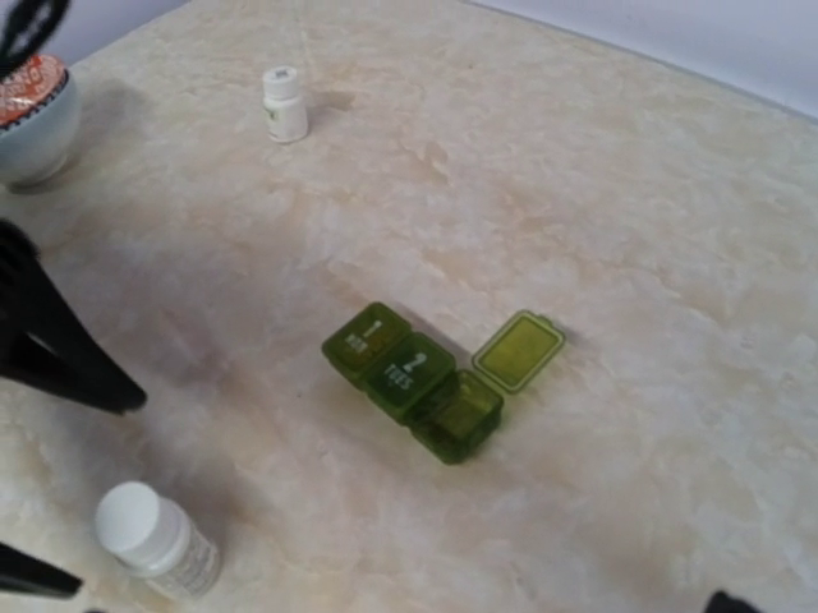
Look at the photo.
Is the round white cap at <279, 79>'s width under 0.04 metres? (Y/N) Y
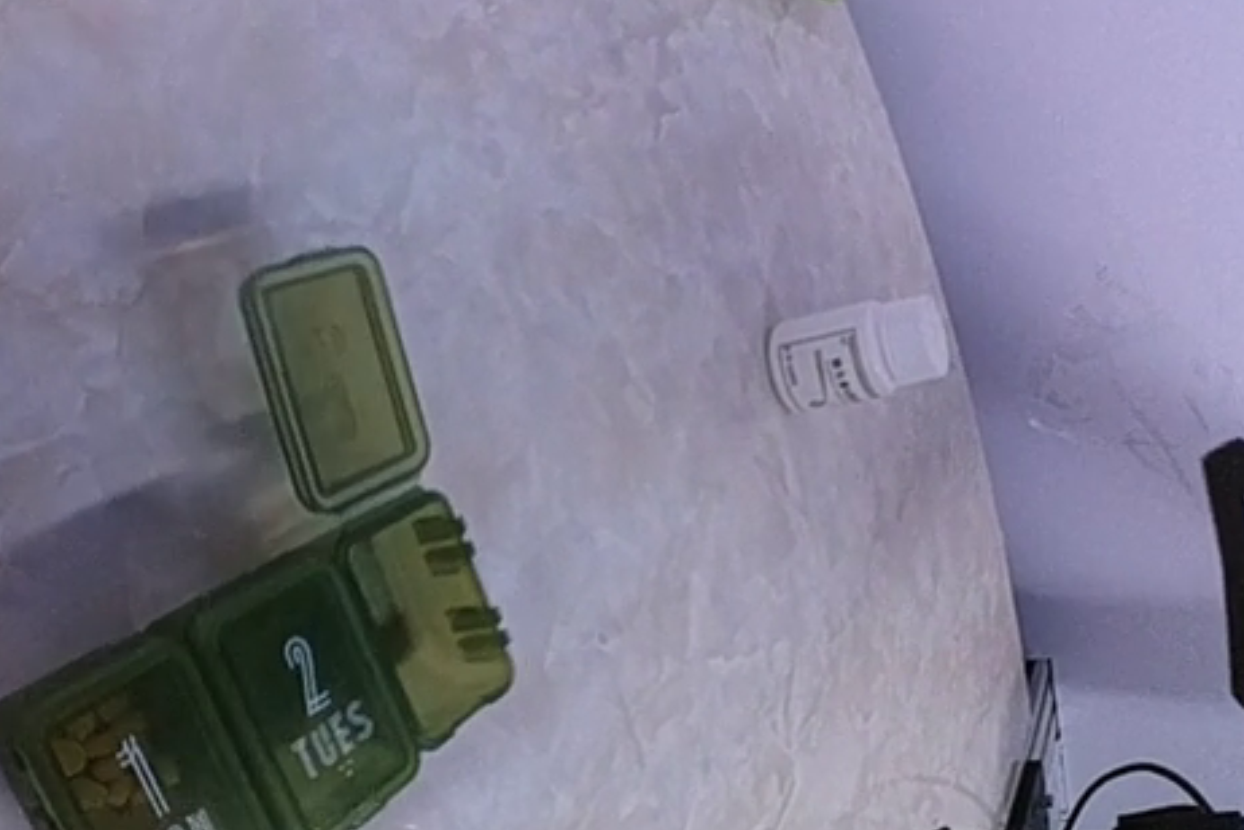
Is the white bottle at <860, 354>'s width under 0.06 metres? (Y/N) Y
